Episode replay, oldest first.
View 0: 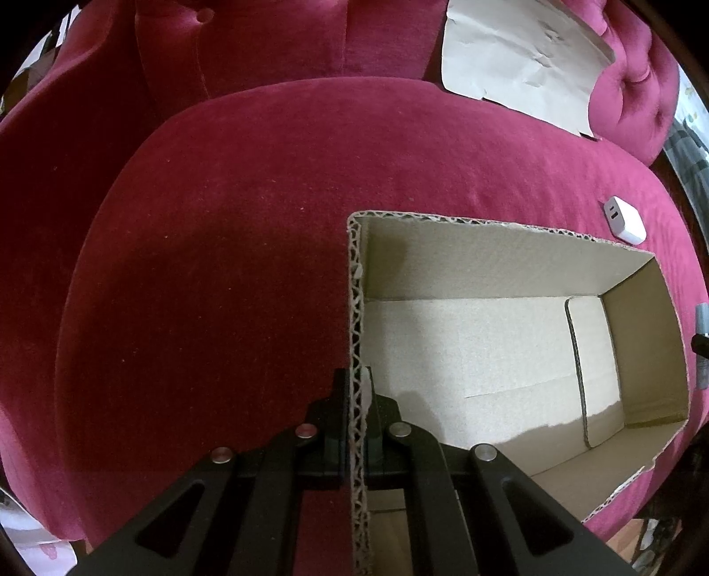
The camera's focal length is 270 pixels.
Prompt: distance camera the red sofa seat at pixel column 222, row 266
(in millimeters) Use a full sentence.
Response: In camera coordinates, the red sofa seat at pixel column 222, row 266 has a depth of 152 mm.

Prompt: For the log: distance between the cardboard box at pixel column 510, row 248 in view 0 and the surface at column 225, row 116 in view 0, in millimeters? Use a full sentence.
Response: The distance of the cardboard box at pixel column 510, row 248 in view 0 from the surface at column 225, row 116 in view 0 is about 298 mm.

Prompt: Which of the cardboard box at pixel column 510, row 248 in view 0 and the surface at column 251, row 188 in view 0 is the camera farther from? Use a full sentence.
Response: Comparing the surface at column 251, row 188 in view 0 and the cardboard box at pixel column 510, row 248 in view 0, the more distant object is the surface at column 251, row 188 in view 0.

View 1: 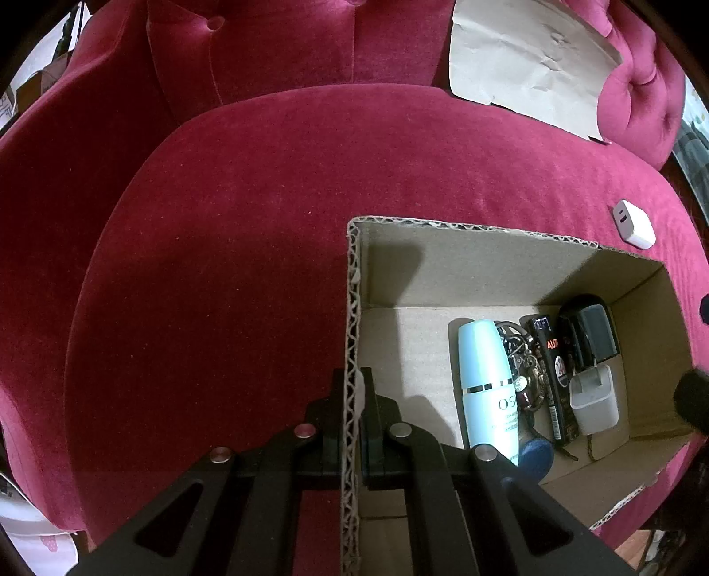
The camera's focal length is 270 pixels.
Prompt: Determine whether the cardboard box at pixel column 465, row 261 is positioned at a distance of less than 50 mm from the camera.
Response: nope

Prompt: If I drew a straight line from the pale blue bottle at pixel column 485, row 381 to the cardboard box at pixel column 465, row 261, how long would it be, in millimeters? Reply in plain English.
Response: Straight-line distance, the pale blue bottle at pixel column 485, row 381 to the cardboard box at pixel column 465, row 261: 55 mm.

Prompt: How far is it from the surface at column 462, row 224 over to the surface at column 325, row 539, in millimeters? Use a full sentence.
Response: The segment joining the surface at column 462, row 224 and the surface at column 325, row 539 has a length of 155 mm.

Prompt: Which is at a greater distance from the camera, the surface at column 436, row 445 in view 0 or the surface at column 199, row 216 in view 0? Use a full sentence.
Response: Of the surface at column 436, row 445 in view 0 and the surface at column 199, row 216 in view 0, the one sitting further away is the surface at column 199, row 216 in view 0.

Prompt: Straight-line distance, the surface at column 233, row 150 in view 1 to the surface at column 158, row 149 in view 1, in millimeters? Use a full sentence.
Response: The distance from the surface at column 233, row 150 in view 1 to the surface at column 158, row 149 in view 1 is 140 mm.

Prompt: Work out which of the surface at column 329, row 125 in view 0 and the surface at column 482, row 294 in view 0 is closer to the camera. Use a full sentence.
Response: Of the surface at column 329, row 125 in view 0 and the surface at column 482, row 294 in view 0, the shallower in depth is the surface at column 482, row 294 in view 0.

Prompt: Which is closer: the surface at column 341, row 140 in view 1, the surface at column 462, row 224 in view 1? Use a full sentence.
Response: Of the surface at column 462, row 224 in view 1 and the surface at column 341, row 140 in view 1, the one nearer the lens is the surface at column 462, row 224 in view 1.

